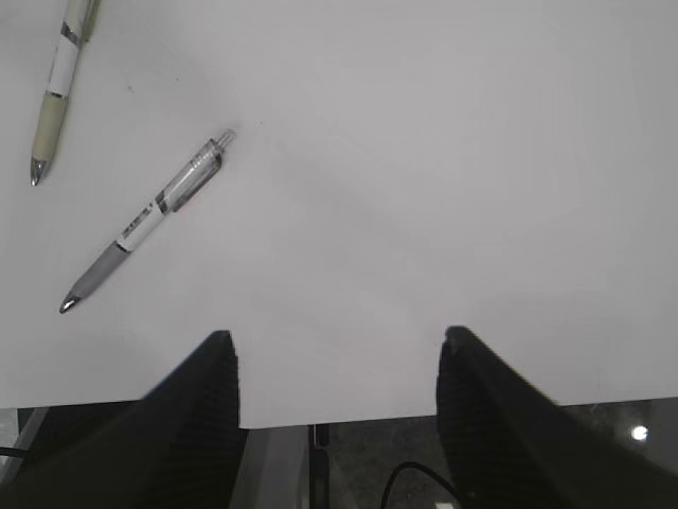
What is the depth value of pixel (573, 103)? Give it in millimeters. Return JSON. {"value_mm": 329}
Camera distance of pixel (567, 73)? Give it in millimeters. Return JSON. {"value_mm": 327}
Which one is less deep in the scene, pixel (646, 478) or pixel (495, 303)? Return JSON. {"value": "pixel (646, 478)"}
